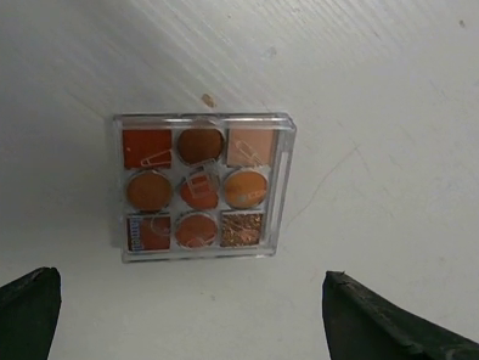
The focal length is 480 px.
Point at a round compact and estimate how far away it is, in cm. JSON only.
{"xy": [148, 190], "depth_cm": 19.9}
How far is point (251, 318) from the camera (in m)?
0.257
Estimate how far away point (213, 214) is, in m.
0.212
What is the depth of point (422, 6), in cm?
17.6
